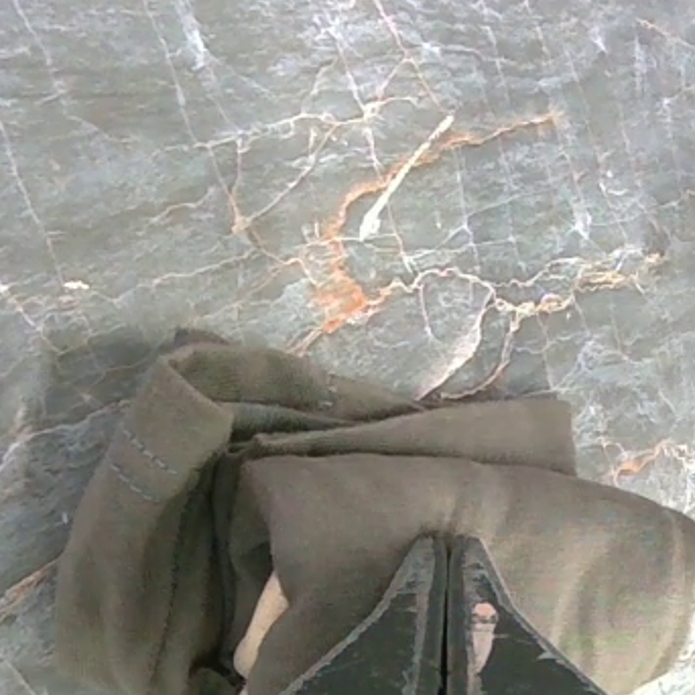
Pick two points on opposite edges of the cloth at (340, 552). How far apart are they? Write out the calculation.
Physical size ≈ 11.3 cm
Opposite edges: (80, 506), (690, 614)
Size in pixels = √((690 - 80)² + (614 - 506)²) = 619 px
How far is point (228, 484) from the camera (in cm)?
15.0
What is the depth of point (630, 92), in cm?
20.8
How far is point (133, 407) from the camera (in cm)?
13.9
